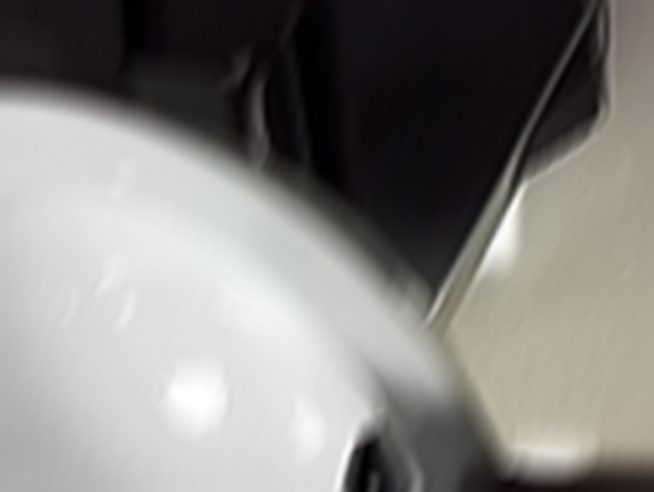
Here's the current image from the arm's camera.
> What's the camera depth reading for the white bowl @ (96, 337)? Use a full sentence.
Along the camera's viewing axis, the white bowl @ (96, 337) is 15.5 cm out.
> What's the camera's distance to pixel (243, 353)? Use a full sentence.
The distance between the camera and pixel (243, 353) comes out to 14.7 cm.
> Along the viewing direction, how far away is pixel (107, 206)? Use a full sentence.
From the lens, pixel (107, 206) is about 12.8 cm away.
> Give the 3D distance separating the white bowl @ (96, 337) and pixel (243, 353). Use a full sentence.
The distance of the white bowl @ (96, 337) from pixel (243, 353) is about 4.9 cm.
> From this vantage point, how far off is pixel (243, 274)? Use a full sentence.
The image puts pixel (243, 274) at a depth of 13.7 cm.
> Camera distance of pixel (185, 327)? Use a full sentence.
The estimated depth of pixel (185, 327) from the camera is 14.9 cm.
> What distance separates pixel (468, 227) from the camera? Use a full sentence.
The image puts pixel (468, 227) at a depth of 36.0 cm.
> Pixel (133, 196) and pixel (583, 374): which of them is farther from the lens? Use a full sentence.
Of pixel (133, 196) and pixel (583, 374), the camera is farther from pixel (583, 374).
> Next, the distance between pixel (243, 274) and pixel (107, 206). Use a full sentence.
A string stretched from pixel (243, 274) to pixel (107, 206) would measure 4.0 cm.
